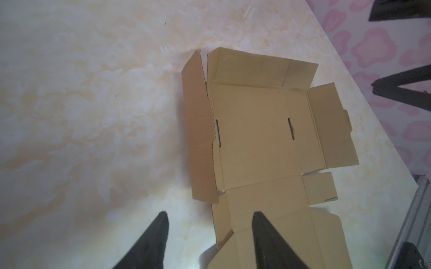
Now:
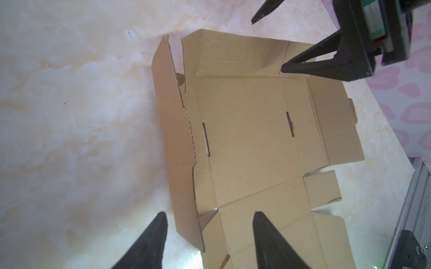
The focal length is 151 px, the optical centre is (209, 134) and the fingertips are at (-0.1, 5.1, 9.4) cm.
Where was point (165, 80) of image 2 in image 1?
[194, 82]
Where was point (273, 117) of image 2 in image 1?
[276, 121]
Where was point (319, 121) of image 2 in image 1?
[318, 128]
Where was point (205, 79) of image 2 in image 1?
[220, 85]
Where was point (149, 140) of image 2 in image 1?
[173, 129]
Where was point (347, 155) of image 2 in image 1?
[343, 159]
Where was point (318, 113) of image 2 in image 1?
[317, 121]
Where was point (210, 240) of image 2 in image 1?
[218, 215]
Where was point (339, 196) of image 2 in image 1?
[335, 195]
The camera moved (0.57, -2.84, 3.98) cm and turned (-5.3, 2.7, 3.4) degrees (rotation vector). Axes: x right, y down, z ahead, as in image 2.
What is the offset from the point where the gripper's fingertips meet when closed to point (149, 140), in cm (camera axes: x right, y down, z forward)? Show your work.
Same point in image 1: (173, 129)
Lens distortion: small
Corrected for the turn = (173, 129) rotated by (5.3, -2.7, -3.4) degrees = (164, 117)
Parallax in y = 117 - 140 = -23 px
Pixels from centre = 117 - 134 = -17 px
Depth = (focal length * move down - pixels from centre * move ahead) / parallax = (151 * (-2.84) - (-17) * 3.98) / (-23) = (-428.84 - (-67.66)) / (-23) = -361.18 / (-23) = 15.7 cm
Right of the camera = (x - centre x) * depth / focal length = (149 - 209) * 15.7 / 151 = -6.2 cm
Down from the camera = (y - centre y) * depth / focal length = (140 - 134) * 15.7 / 151 = 0.6 cm
From the fingertips = (right, down, depth) - fingertips = (-6.2, 0.6, 15.7) - (-0.1, 5.1, 9.4) = (-6.1, -4.5, 6.3) cm
Between the fingers? no
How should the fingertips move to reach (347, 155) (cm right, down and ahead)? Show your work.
Same point in image 1: (343, 159)
Lens distortion: small
Corrected for the turn = (343, 159) rotated by (5.3, -2.7, -3.4) degrees = (331, 137)
Parallax in y = 137 - 155 = -18 px
Pixels from centre = 137 - 134 = 3 px
Depth = (focal length * move down - pixels from centre * move ahead) / parallax = (151 * (-2.84) - 3 * 3.98) / (-18) = (-428.84 - 11.94) / (-18) = -440.78 / (-18) = 24.5 cm
Right of the camera ~ 22.4 cm
Down from the camera ~ 3.2 cm
From the fingertips = (right, down, depth) - fingertips = (22.4, 3.2, 24.5) - (-0.1, 5.1, 9.4) = (22.5, -1.9, 15.1) cm
Between the fingers? no
